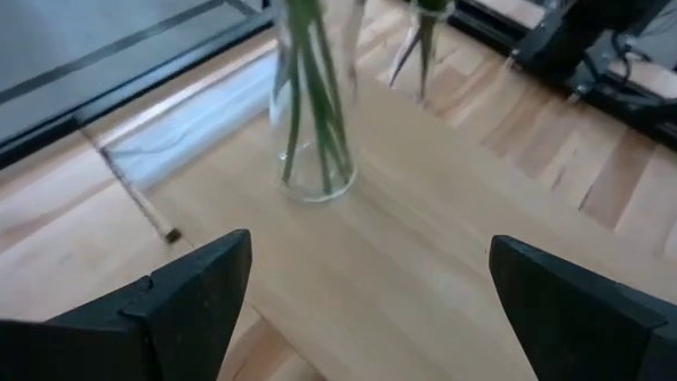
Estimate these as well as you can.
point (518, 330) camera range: 9 cm
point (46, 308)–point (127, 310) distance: 37 cm
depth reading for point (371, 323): 21 cm
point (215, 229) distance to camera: 23 cm
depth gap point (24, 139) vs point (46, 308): 8 cm
